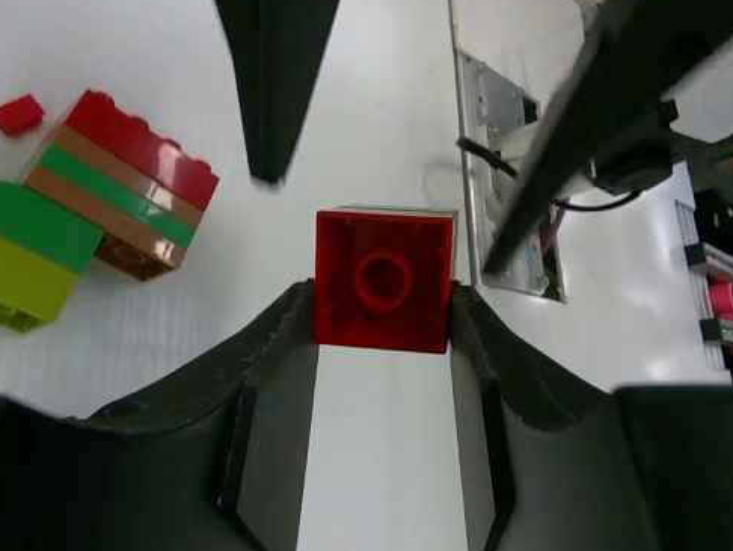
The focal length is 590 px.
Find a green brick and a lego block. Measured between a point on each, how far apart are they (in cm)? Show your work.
Green brick: at (61, 162), depth ≈ 21.5 cm
Lego block: at (6, 209), depth ≈ 19.8 cm
Offset in the image plane ≈ 1.9 cm
Depth offset = 21.5 − 19.8 = 1.7 cm
Straight-line distance = √(offset in the image plane² + depth offset²) = √(1.9² + 1.7²) = 2.5 cm
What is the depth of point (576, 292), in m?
0.55
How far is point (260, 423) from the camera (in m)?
0.09
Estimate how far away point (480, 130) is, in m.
0.49
